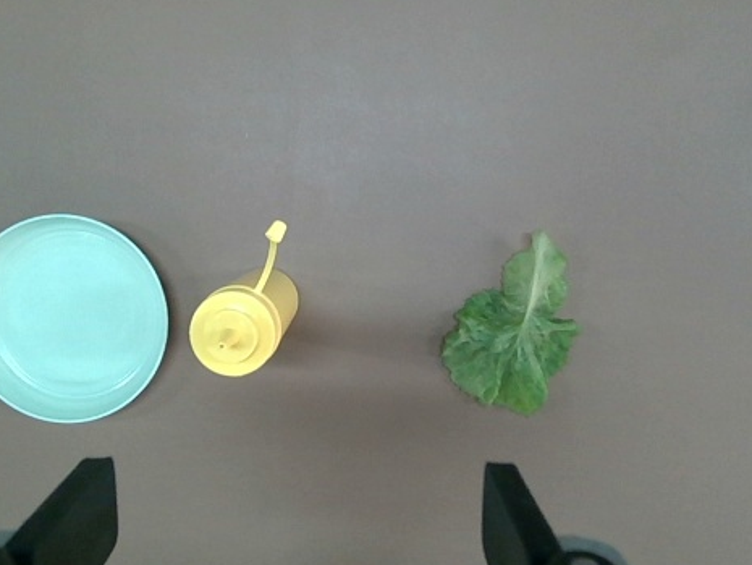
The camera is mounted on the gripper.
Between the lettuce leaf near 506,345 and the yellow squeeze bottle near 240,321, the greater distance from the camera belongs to the lettuce leaf.
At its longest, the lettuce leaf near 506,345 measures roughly 16 cm.
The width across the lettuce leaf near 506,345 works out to 10 cm.
